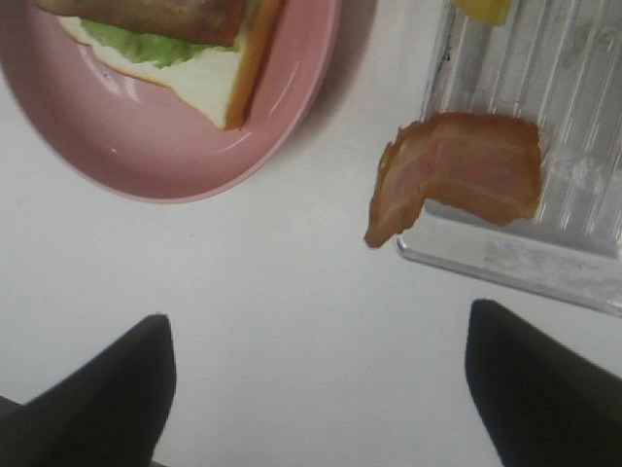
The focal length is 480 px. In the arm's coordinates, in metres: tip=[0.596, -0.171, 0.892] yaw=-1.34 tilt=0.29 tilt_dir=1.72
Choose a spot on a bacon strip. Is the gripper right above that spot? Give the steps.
Bacon strip: at (471, 162)
Going straight down, the gripper lands at: (387, 185)
Offset right in the image ≈ 0.040 m
Offset up in the image ≈ 0.017 m
Image right, in the arm's axes = (cos(yaw), sin(yaw)) = (cos(-1.34), sin(-1.34)) = (0.229, -0.973)
Image up, in the arm's axes = (-sin(yaw), cos(yaw)) = (0.973, 0.229)
Move = offset right * image right + offset up * image up = 0.040 * (0.229, -0.973) + 0.017 * (0.973, 0.229) = (0.026, -0.035) m
Target = tip + move = (0.596, -0.171) + (0.026, -0.035) = (0.622, -0.206) m
Distance to move = sqrt(0.026^2 + (-0.035)^2) = 0.044 m
Lined up (within 0.02 m)? 0.044 >= 0.02, so no
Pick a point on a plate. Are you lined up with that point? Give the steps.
Plate: at (121, 128)
Going straight down, the gripper lands at: (387, 185)
Offset right in the image ≈ -0.160 m
Offset up in the image ≈ 0.020 m
Image right, in the arm's axes = (cos(yaw), sin(yaw)) = (cos(-1.34), sin(-1.34)) = (0.229, -0.973)
Image up, in the arm's axes = (-sin(yaw), cos(yaw)) = (0.973, 0.229)
Move = offset right * image right + offset up * image up = -0.160 * (0.229, -0.973) + 0.020 * (0.973, 0.229) = (-0.017, 0.160) m
Target = tip + move = (0.596, -0.171) + (-0.017, 0.160) = (0.579, -0.011) m
Distance to move = sqrt((-0.017)^2 + 0.160^2) = 0.161 m
Lined up (within 0.02 m)? 0.161 >= 0.02, so no
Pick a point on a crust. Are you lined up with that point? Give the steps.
Crust: at (259, 34)
Going straight down, the gripper lands at: (387, 185)
Offset right in the image ≈ -0.066 m
Offset up in the image ≈ 0.074 m
Image right, in the arm's axes = (cos(yaw), sin(yaw)) = (cos(-1.34), sin(-1.34)) = (0.229, -0.973)
Image up, in the arm's axes = (-sin(yaw), cos(yaw)) = (0.973, 0.229)
Move = offset right * image right + offset up * image up = -0.066 * (0.229, -0.973) + 0.074 * (0.973, 0.229) = (0.057, 0.081) m
Target = tip + move = (0.596, -0.171) + (0.057, 0.081) = (0.653, -0.090) m
Distance to move = sqrt(0.057^2 + 0.081^2) = 0.099 m
Lined up (within 0.02 m)? 0.099 >= 0.02, so no
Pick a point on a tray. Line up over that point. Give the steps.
Tray: at (547, 68)
Going straight down, the gripper lands at: (387, 185)
Offset right in the image ≈ 0.068 m
Offset up in the image ≈ 0.060 m
Image right, in the arm's axes = (cos(yaw), sin(yaw)) = (cos(-1.34), sin(-1.34)) = (0.229, -0.973)
Image up, in the arm's axes = (-sin(yaw), cos(yaw)) = (0.973, 0.229)
Move = offset right * image right + offset up * image up = 0.068 * (0.229, -0.973) + 0.060 * (0.973, 0.229) = (0.074, -0.052) m
Target = tip + move = (0.596, -0.171) + (0.074, -0.052) = (0.670, -0.223) m
Distance to move = sqrt(0.074^2 + (-0.052)^2) = 0.090 m
Lined up to begin with (within 0.02 m)? 0.090 >= 0.02, so no
